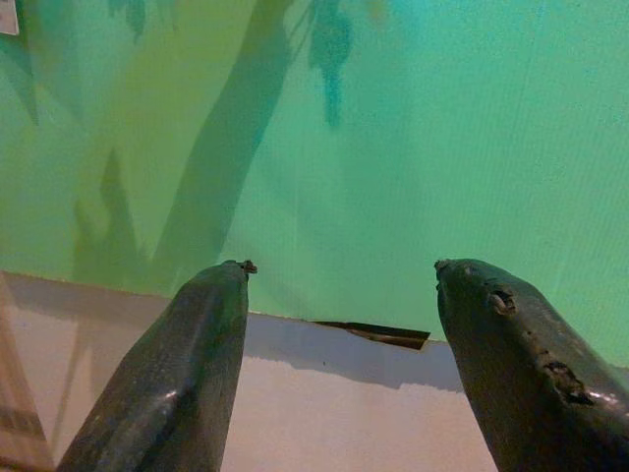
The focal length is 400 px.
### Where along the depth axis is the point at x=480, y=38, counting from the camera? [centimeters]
20.8 centimeters.

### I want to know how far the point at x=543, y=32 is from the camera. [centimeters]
20.3 centimeters.

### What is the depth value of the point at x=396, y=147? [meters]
0.235 meters.

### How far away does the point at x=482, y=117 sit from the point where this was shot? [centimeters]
22.1 centimeters.

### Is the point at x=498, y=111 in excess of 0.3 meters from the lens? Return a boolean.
False

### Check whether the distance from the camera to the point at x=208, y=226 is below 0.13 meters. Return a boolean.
False

